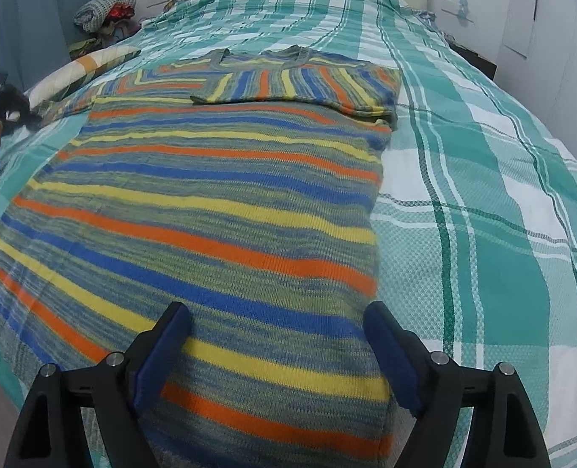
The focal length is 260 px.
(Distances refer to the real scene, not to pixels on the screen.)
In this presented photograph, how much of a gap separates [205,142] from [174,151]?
2.7 cm

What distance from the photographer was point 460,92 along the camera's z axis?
0.311 metres

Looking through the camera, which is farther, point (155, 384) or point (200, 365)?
point (200, 365)

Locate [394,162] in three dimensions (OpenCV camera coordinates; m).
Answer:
(0.087, -0.058, 0.195)

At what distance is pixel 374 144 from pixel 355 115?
2.04 inches

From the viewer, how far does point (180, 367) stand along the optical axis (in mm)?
97

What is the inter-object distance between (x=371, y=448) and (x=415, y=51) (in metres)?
0.815

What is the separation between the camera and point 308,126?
21.0 cm

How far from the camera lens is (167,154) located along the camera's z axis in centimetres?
18.9

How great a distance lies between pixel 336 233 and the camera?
139 mm

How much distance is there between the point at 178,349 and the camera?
0.089 m

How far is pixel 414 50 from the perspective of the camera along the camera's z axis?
529 millimetres

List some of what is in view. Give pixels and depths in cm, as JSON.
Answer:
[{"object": "teal plaid bedspread", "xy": [482, 206], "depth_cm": 16.4}]

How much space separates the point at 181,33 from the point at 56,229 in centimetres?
112.3

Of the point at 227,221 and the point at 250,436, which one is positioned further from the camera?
the point at 227,221

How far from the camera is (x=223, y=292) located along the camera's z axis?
0.390 feet

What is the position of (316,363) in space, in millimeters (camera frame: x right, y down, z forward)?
(12, 54, 99)
